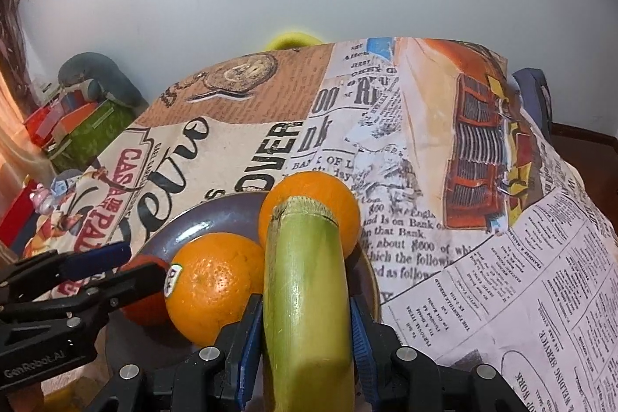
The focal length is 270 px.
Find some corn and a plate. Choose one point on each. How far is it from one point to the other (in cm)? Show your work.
Corn: pixel (308, 363), depth ≈ 8.4 cm
Plate: pixel (130, 343), depth ≈ 15.8 cm
Difference across the image ≈ 13.3 cm
Depth difference = 15.8 − 8.4 = 7.4 cm
Distance = √(difference across the image² + depth difference²) = √(13.3² + 7.4²) = 15.2 cm
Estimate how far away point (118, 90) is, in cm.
103.2
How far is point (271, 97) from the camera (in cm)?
35.1
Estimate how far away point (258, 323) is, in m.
0.10
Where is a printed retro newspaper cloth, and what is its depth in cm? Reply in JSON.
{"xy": [495, 260], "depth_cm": 14.9}
